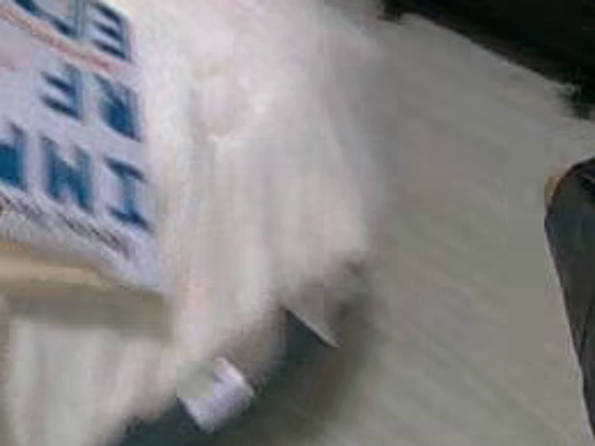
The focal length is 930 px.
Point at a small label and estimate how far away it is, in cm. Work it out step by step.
Location: (219, 391)
Edge pixels: (191, 414), (243, 375)
Span in pixels = sqrt((243 - 191)^2 + (414 - 375)^2) = 65 px
Actual span: about 3.7 cm
Depth = focal length * actual span / span in pixels = 930 * 3.7 / 65 = 52.9 cm
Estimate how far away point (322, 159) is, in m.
0.561
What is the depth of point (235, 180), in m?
0.521
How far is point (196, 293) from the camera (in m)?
0.487
